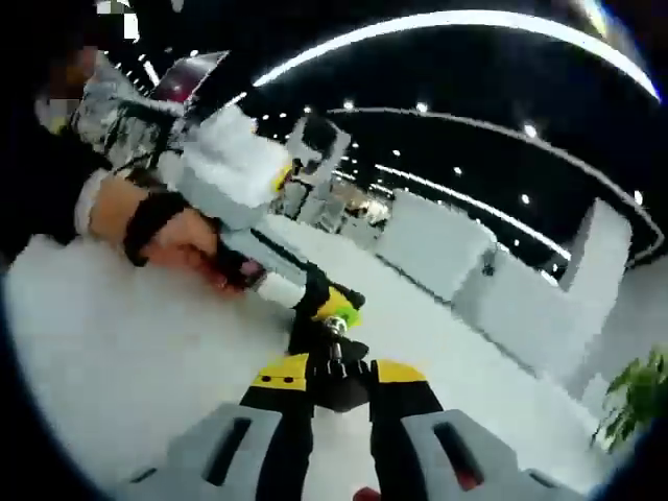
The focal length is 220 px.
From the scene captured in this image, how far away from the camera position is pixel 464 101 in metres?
2.098

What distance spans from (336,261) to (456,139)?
3844mm

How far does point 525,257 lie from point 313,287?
5.412 metres

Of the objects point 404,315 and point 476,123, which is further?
point 476,123

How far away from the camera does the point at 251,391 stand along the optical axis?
6.6 centimetres

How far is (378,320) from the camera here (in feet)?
0.946

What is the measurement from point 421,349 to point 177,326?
280mm

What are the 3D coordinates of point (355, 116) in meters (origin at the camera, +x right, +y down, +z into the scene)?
(0.247, -2.820, 3.967)

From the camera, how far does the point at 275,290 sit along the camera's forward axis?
0.460 feet

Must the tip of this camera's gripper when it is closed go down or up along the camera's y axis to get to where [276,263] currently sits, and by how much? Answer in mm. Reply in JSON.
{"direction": "up", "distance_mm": 47}

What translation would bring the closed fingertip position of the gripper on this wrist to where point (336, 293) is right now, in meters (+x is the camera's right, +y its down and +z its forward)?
(-0.017, -0.022, 0.046)

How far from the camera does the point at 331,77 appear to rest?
289.4cm

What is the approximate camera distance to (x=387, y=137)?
13.585ft

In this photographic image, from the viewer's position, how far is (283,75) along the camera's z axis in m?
3.076

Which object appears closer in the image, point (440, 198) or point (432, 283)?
point (432, 283)

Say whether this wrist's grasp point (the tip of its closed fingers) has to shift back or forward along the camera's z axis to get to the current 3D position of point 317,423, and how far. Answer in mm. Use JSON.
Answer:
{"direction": "back", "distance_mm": 30}

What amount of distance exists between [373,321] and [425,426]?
23.3 cm

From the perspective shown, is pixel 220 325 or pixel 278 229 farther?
pixel 278 229

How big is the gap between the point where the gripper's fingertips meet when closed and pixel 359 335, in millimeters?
106

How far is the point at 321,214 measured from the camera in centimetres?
337.3

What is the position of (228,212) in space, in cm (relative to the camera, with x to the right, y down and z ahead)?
(-7.3, -2.5, 12.4)

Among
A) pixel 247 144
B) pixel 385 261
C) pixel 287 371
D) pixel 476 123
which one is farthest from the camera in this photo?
pixel 476 123

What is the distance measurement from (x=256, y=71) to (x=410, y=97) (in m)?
2.817

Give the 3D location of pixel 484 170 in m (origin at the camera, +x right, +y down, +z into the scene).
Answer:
(2.651, -1.520, 3.312)

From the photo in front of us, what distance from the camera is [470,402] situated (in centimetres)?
18.2

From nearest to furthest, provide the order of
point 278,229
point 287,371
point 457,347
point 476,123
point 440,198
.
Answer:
point 287,371, point 457,347, point 278,229, point 476,123, point 440,198

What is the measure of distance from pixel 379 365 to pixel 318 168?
198.5cm
